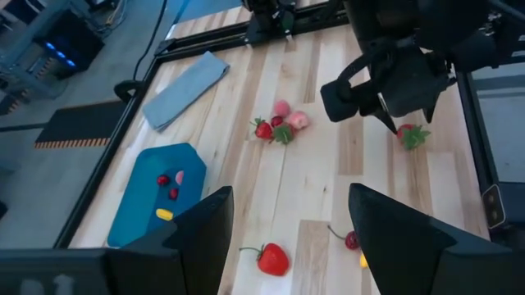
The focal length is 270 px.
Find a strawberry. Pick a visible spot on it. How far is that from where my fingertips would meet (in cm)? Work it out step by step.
Where the fingertips would meet: pixel (289, 196), depth ≈ 11.0 cm
Strawberry: pixel (272, 258), depth ≈ 36.1 cm
Ahead = object depth − fingertip depth = 36.1 − 11.0 = 25.1 cm
Right of the fingertips ≈ 0.0 cm
Down from the fingertips ≈ 12.9 cm
Total distance = √(ahead² + right² + down²) = √(25.1² + 0.0² + 12.9²) = 28.2 cm
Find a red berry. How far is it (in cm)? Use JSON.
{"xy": [162, 179], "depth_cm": 52.7}
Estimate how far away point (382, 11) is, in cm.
23.6
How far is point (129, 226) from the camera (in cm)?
47.0
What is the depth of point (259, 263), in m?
0.365
